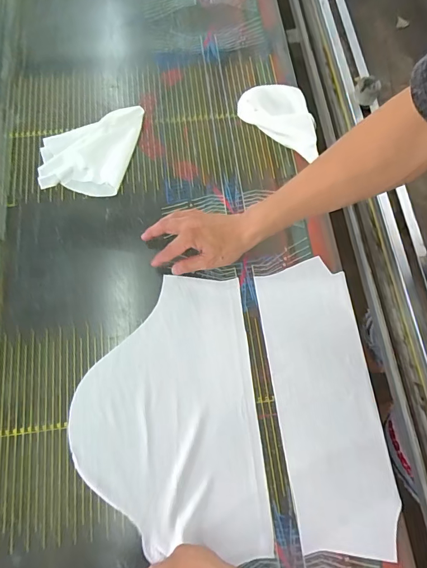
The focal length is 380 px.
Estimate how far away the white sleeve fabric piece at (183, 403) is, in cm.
53.4
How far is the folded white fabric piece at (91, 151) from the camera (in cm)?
65.4
